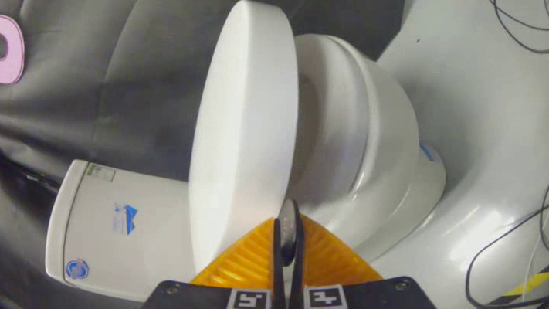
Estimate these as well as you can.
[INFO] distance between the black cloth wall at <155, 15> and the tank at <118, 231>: 55.3 centimetres
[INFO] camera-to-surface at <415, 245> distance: 43.3 centimetres
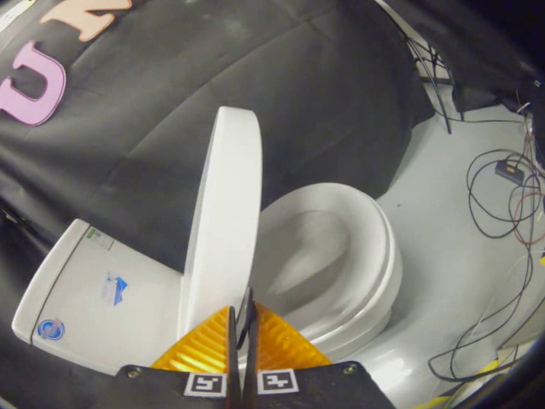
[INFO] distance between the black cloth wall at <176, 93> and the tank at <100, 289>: 56.7 centimetres
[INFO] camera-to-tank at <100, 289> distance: 33.6 centimetres
